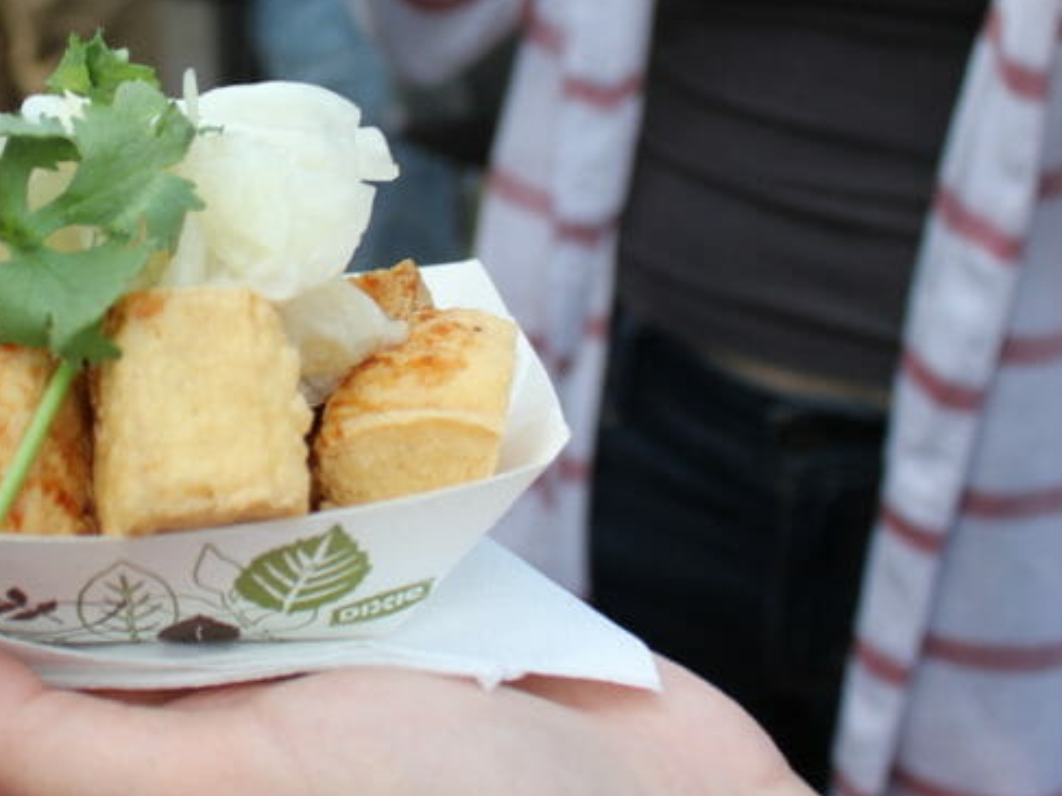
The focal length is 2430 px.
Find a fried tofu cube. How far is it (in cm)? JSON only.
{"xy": [199, 415], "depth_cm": 39.5}
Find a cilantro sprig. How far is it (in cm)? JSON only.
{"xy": [64, 223], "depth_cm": 40.6}
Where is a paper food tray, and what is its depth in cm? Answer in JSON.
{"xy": [53, 570], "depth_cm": 39.3}
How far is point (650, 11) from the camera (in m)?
0.622
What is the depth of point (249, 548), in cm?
39.8
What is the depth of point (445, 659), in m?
0.410
